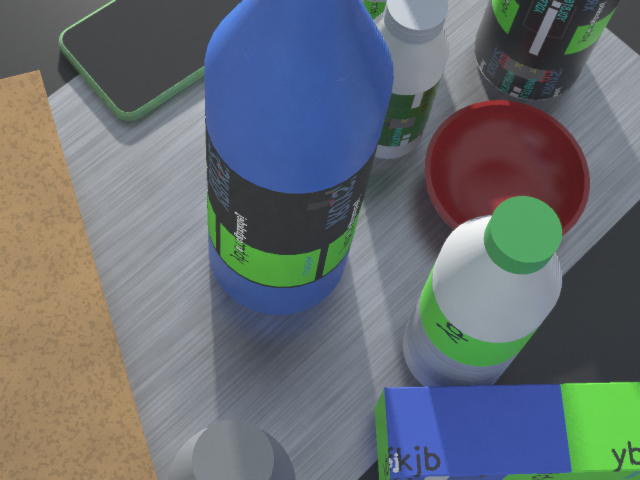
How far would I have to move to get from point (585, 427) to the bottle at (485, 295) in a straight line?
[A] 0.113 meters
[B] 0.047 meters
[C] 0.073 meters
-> A
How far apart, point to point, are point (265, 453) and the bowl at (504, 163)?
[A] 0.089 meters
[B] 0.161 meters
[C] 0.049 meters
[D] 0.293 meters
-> D
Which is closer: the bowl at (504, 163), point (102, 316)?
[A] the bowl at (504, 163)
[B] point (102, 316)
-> B
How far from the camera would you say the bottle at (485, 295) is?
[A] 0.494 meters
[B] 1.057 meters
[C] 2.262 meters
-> A
